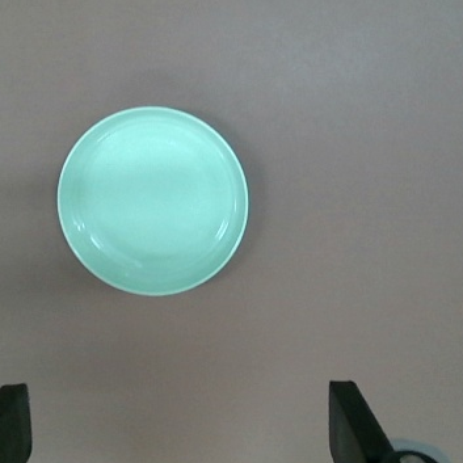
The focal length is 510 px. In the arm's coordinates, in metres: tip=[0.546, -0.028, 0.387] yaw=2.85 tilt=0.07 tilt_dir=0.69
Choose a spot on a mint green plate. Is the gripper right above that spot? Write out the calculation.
Mint green plate: at (152, 188)
Going straight down, the gripper lands at: (213, 198)
Gap right in the picture ≈ -0.065 m
Gap up in the picture ≈ 0.013 m
Picture right, in the arm's axes = (cos(yaw), sin(yaw)) = (cos(2.85), sin(2.85)) = (-0.958, 0.287)
Picture up, in the arm's axes = (-sin(yaw), cos(yaw)) = (-0.287, -0.958)
Move = gap right × picture right + gap up × picture up = -0.065 × (-0.958, 0.287) + 0.013 × (-0.287, -0.958) = (0.059, -0.031) m
Target = tip + move = (0.546, -0.028) + (0.059, -0.031) = (0.605, -0.059) m
Distance to move = √(0.059² + (-0.031)²) = 0.067 m
Lined up (within 0.02 m)? 0.067 ≥ 0.02, so no
